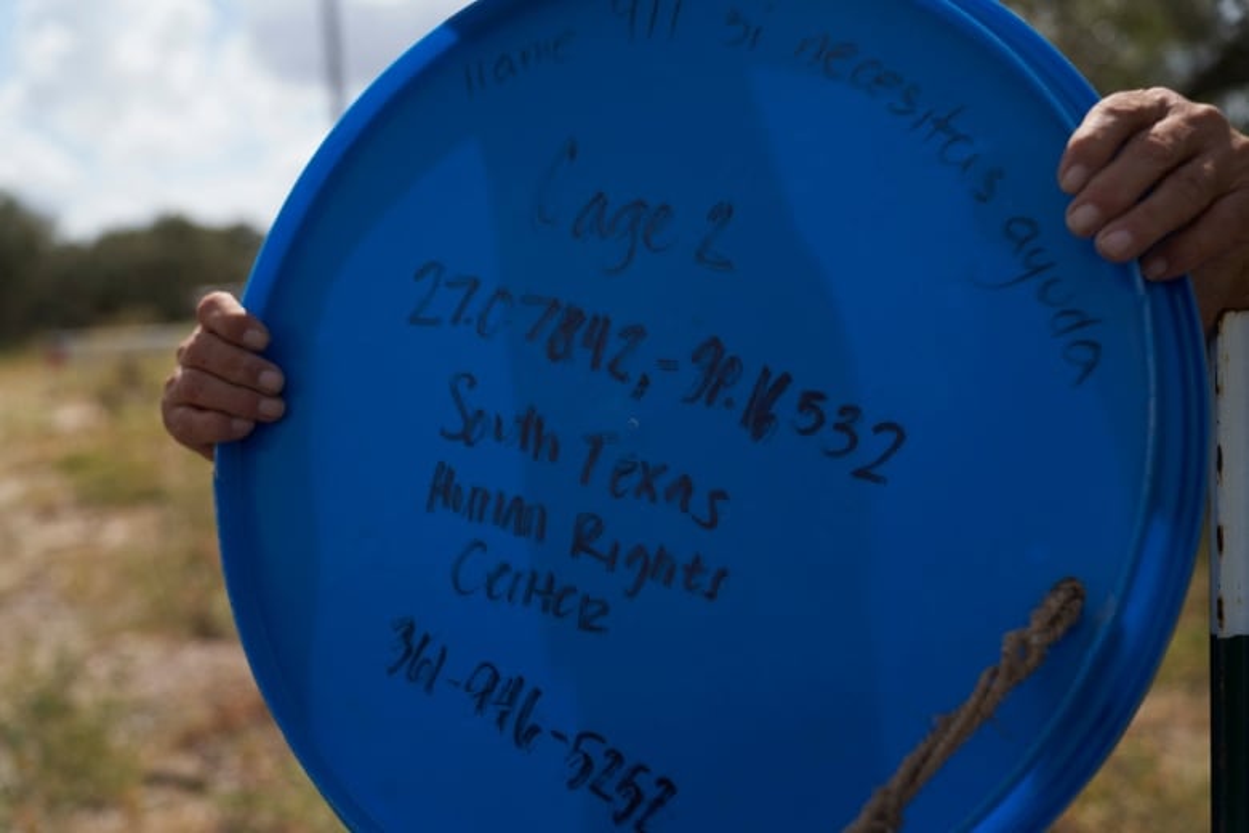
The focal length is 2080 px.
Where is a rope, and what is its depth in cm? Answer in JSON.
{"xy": [975, 707], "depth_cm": 123.5}
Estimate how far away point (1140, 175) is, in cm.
126.5
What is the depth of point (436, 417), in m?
1.490
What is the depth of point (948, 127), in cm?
131.1
